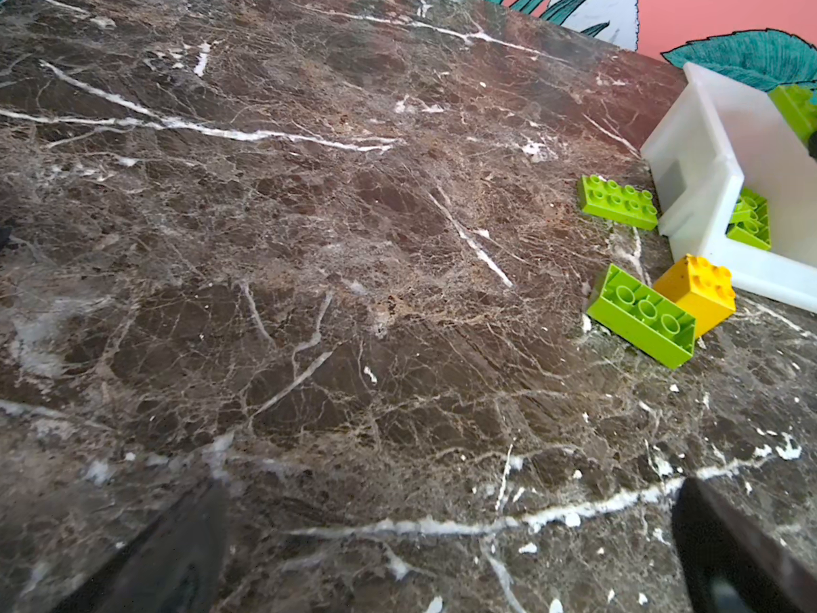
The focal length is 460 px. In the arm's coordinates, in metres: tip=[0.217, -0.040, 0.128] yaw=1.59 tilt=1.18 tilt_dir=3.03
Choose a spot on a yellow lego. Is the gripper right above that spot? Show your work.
Yellow lego: at (697, 289)
Where the gripper would land: (351, 579)
Gap right in the picture ≈ 0.195 m
Gap up in the picture ≈ 0.141 m
Picture right, in the arm's axes = (cos(yaw), sin(yaw)) = (cos(1.59), sin(1.59)) = (-0.019, 1.000)
Picture up, in the arm's axes = (-sin(yaw), cos(yaw)) = (-1.000, -0.019)
Move = gap right * picture right + gap up * picture up = 0.195 * (-0.019, 1.000) + 0.141 * (-1.000, -0.019) = (-0.145, 0.192) m
Goal = tip + move = (0.217, -0.040) + (-0.145, 0.192) = (0.072, 0.152) m
Distance to move = sqrt((-0.145)^2 + 0.192^2) = 0.241 m
Lined up (within 0.02 m)? 0.241 >= 0.02, so no
